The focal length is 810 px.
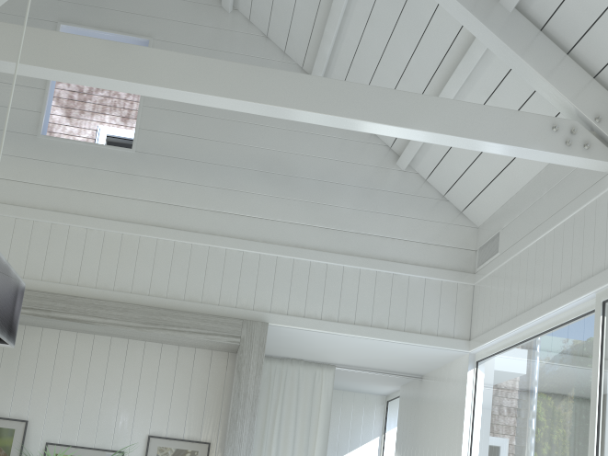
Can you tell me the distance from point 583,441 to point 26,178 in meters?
4.50

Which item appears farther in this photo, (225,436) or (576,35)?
(225,436)

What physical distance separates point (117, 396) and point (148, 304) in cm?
81

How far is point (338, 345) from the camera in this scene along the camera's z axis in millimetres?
6767

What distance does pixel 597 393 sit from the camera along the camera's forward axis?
429cm

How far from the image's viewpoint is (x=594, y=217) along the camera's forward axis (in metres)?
4.71

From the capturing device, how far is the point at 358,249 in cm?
661

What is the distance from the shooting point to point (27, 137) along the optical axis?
6.52 metres

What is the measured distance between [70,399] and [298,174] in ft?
8.44

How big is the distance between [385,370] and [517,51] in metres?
3.82

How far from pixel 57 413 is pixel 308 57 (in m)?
3.48

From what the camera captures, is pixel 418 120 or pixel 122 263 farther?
pixel 122 263

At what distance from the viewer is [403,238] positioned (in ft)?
22.0

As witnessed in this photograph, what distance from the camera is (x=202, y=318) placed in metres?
6.18

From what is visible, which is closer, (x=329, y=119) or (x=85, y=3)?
(x=329, y=119)

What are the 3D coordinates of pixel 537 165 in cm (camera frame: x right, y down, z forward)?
(159, -41, 565)

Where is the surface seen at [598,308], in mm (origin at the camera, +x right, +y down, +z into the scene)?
(1623, 444, 4471)

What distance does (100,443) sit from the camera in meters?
6.19

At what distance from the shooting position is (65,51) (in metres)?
4.28

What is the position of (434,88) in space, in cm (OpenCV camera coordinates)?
(91, -96, 588)

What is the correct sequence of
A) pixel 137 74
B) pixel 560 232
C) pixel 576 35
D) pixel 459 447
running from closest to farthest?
pixel 137 74
pixel 576 35
pixel 560 232
pixel 459 447

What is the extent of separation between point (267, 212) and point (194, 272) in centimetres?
77

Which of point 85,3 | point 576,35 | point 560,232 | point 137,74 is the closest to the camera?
point 137,74
